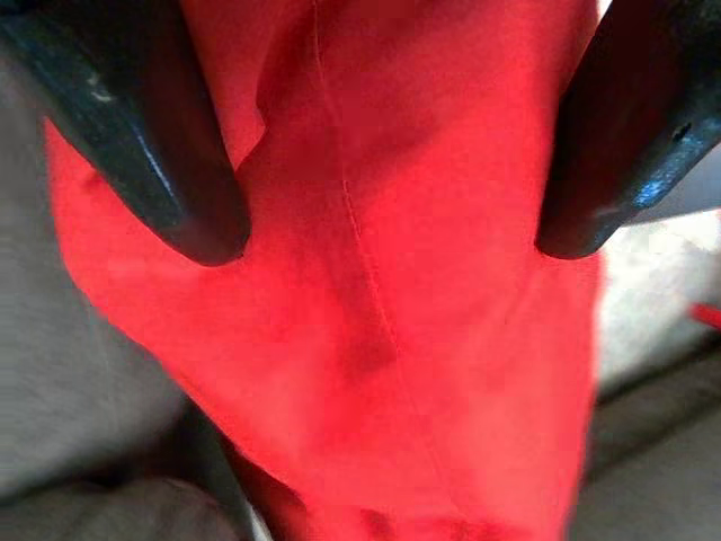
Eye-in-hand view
- Which is further off, the spot at 115,521 or the spot at 294,330?
- The spot at 115,521 is farther.
- What is the depth value of the spot at 424,329?
- 9.3 cm, roughly.
- Is the spot at 361,223 nearer than 20 cm to the camera or not?
- Yes
